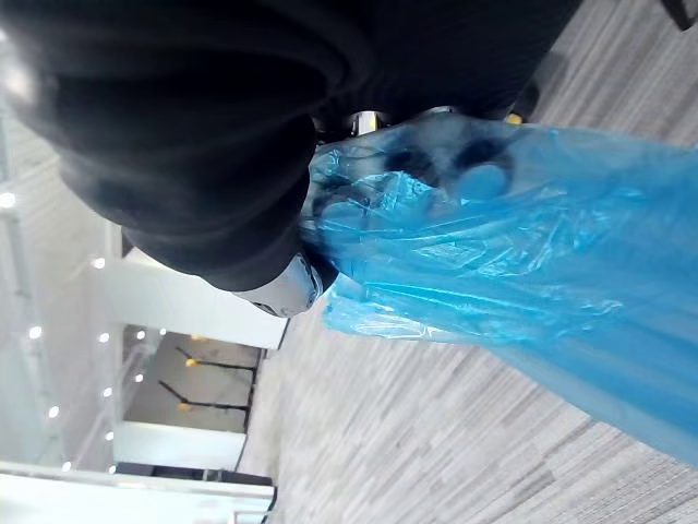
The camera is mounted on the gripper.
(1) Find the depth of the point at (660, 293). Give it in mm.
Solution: I'd say 123 millimetres.
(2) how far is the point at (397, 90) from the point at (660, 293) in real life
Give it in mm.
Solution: About 130 millimetres apart.
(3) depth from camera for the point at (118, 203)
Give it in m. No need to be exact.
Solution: Approximately 0.06 metres.
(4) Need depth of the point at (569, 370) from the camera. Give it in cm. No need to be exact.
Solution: Roughly 15 centimetres.
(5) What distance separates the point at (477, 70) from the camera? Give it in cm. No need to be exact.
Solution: Somewhere near 6 centimetres.
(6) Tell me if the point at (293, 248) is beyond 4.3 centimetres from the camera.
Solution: yes
